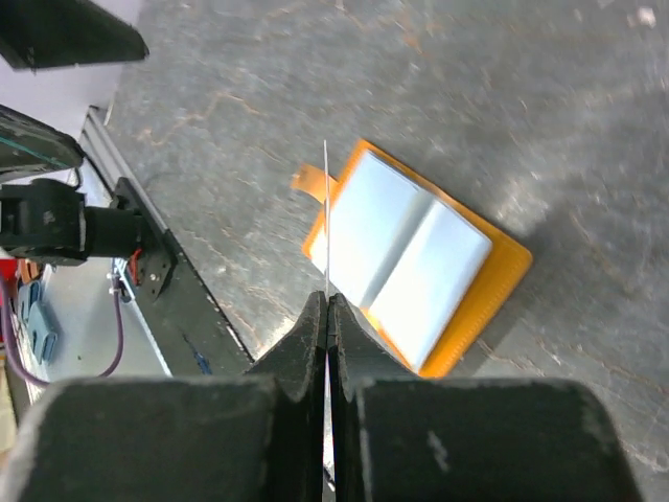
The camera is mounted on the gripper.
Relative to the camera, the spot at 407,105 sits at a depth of 29 centimeters.
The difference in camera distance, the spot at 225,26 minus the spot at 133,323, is -10 centimeters.
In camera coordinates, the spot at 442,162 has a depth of 27 centimeters.
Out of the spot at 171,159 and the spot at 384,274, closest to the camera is the spot at 384,274.
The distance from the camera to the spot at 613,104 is 21 centimeters.
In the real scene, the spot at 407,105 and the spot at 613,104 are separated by 12 centimeters, point to point.
